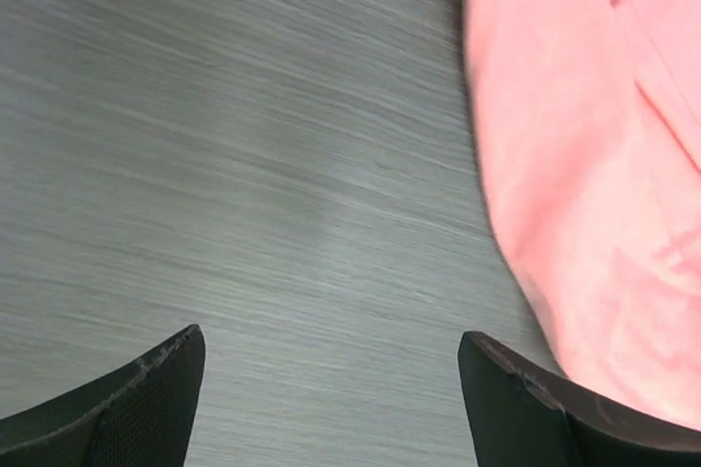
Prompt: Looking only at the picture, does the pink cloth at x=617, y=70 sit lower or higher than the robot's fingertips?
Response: higher

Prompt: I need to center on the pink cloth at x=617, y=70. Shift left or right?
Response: right

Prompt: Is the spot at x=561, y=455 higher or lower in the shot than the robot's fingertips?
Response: lower

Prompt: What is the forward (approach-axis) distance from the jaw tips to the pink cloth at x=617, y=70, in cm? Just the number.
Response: 21.4

